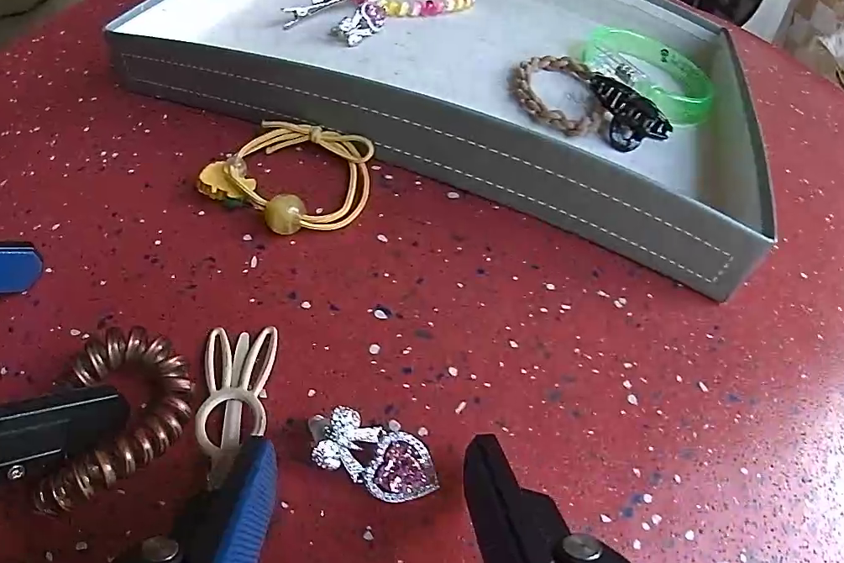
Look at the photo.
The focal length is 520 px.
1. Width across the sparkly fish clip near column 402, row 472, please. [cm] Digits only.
1.5
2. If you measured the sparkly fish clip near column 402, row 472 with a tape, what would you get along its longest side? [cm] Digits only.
3.6
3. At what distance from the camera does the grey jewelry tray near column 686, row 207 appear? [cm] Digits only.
13.7
